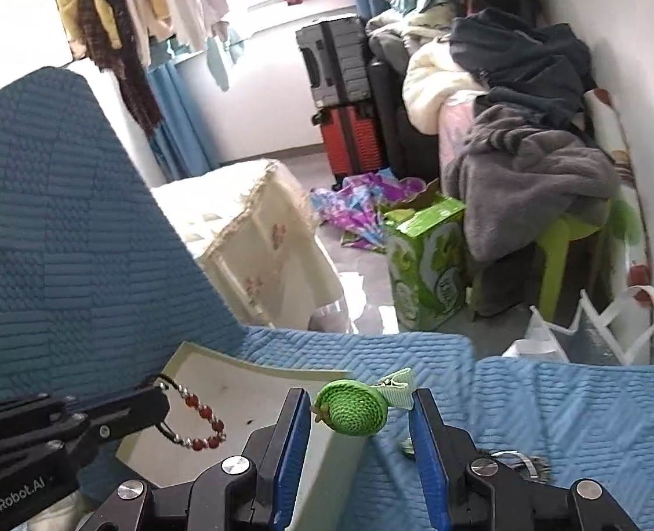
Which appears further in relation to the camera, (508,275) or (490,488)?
(508,275)

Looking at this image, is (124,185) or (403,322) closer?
(124,185)

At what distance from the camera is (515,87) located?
2.235 feet

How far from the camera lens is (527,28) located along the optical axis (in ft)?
2.323

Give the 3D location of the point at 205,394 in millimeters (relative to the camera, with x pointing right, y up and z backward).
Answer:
(-174, -177, -458)

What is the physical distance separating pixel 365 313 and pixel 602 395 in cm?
82.4

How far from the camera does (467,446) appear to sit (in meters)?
0.080

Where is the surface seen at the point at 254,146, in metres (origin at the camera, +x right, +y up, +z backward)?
(-0.520, 0.845, -2.399)

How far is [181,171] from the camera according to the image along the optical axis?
2.309 m

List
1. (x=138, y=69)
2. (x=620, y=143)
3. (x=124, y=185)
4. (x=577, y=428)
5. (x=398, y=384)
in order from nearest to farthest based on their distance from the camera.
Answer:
1. (x=398, y=384)
2. (x=577, y=428)
3. (x=124, y=185)
4. (x=620, y=143)
5. (x=138, y=69)

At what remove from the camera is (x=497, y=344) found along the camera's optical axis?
34.31 inches

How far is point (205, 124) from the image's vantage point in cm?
231.4

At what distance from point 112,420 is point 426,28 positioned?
4.527 ft

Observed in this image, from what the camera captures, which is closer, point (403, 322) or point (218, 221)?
point (218, 221)

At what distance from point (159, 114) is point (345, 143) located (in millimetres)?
953

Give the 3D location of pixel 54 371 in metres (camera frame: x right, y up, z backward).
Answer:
(-0.291, -0.099, -0.282)

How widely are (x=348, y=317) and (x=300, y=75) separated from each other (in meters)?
1.613

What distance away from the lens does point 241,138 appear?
2.362m

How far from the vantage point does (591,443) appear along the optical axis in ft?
0.923

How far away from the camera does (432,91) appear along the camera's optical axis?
0.969 metres

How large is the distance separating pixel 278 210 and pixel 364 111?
0.892m

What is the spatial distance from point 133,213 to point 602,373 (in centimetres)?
62.9

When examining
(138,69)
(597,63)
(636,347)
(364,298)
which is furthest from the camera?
(138,69)
